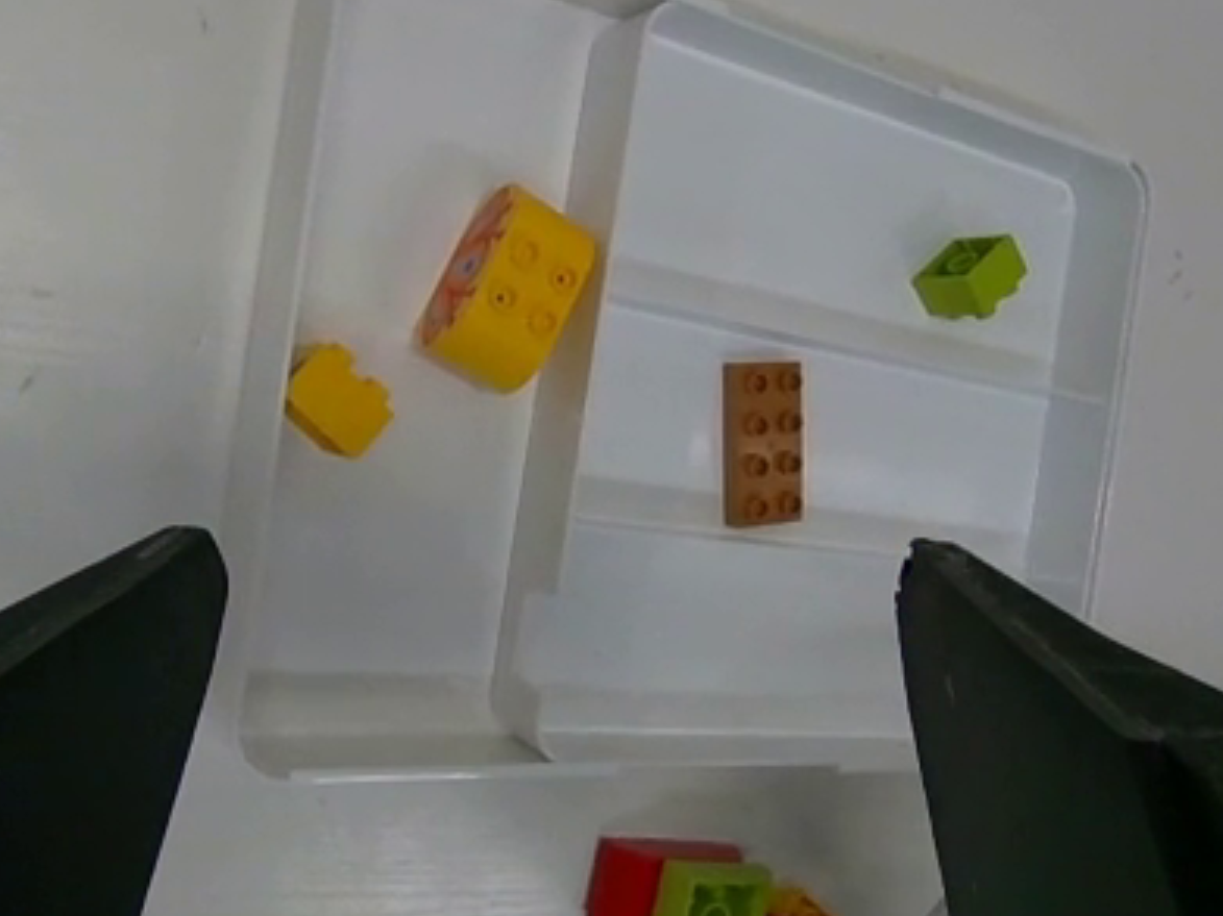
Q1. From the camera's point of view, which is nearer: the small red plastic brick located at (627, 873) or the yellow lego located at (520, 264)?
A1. yellow lego

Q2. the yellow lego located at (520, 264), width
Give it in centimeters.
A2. 4.3

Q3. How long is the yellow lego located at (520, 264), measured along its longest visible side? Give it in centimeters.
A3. 6.1

